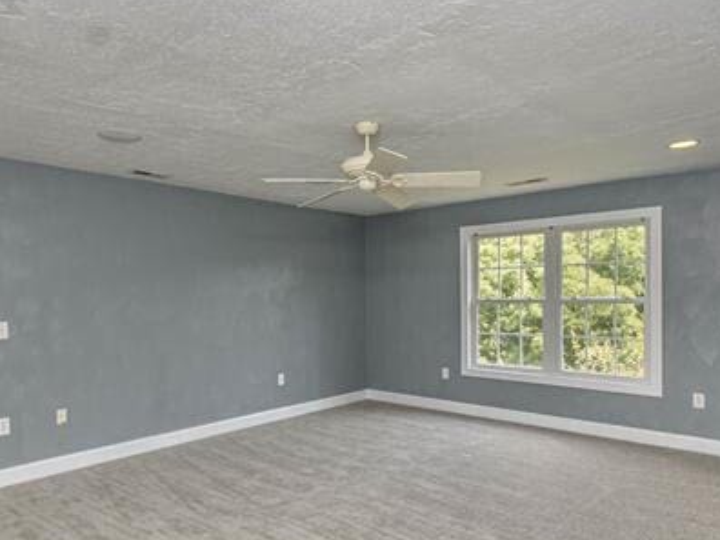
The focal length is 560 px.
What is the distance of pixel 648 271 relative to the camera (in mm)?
5357

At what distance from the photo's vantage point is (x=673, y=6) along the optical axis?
7.24 ft

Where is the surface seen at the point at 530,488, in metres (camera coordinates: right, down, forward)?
(1.18, 1.55, 4.01)

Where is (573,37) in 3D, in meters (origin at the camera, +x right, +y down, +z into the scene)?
(0.84, -0.92, 2.41)

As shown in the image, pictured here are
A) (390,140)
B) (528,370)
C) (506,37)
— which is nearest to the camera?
(506,37)

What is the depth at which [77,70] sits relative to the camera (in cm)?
249

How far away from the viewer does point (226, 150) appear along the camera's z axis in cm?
392

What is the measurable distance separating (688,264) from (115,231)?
494 centimetres

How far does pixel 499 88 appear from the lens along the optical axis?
295cm

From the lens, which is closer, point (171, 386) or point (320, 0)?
point (320, 0)

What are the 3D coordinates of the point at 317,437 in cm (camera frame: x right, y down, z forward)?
(-42, 161, 526)

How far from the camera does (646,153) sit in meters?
4.48

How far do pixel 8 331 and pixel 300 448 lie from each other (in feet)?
8.41

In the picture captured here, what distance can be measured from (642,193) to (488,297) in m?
1.81

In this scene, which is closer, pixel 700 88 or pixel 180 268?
pixel 700 88

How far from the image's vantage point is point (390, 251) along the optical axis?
7.12m

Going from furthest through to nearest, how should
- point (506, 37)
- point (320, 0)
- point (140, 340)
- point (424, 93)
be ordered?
point (140, 340)
point (424, 93)
point (506, 37)
point (320, 0)

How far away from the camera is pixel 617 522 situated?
3.45 m

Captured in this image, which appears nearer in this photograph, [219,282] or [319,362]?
[219,282]

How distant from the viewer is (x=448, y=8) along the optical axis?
2111 millimetres

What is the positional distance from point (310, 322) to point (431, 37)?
4532mm

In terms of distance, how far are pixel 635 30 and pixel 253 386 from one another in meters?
4.57

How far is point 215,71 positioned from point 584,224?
14.0 feet
